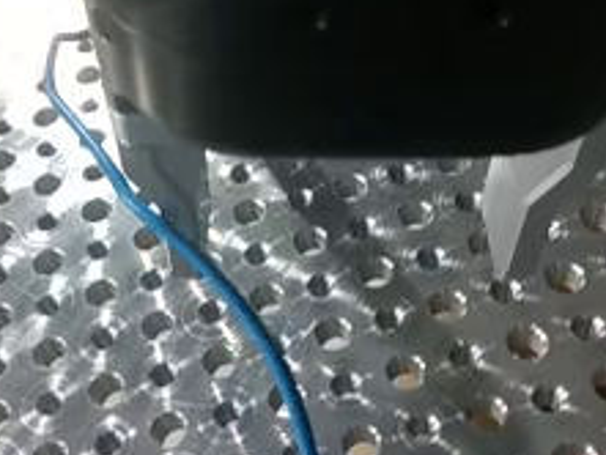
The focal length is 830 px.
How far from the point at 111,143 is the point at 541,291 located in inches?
5.15

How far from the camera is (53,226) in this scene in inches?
9.24

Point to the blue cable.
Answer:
(245, 316)

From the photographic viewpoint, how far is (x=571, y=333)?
19.3 centimetres

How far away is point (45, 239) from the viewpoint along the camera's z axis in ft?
0.76

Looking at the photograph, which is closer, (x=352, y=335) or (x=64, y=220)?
(x=352, y=335)

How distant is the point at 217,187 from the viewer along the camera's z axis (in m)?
0.23

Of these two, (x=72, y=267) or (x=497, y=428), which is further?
(x=72, y=267)

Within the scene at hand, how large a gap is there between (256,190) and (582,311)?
0.09 metres

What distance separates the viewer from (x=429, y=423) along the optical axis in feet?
0.61

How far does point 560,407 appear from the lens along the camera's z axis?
0.18 m

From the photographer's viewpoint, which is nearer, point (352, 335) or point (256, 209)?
point (352, 335)

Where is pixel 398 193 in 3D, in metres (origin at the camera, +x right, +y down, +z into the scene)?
(0.026, -0.009, 0.223)

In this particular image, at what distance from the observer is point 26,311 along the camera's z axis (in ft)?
0.72

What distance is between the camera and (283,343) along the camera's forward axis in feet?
0.66

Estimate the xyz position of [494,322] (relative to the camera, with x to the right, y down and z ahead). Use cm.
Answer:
(4.5, 2.2, 19.7)

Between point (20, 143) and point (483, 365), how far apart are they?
0.15 meters

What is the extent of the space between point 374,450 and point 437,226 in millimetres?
61
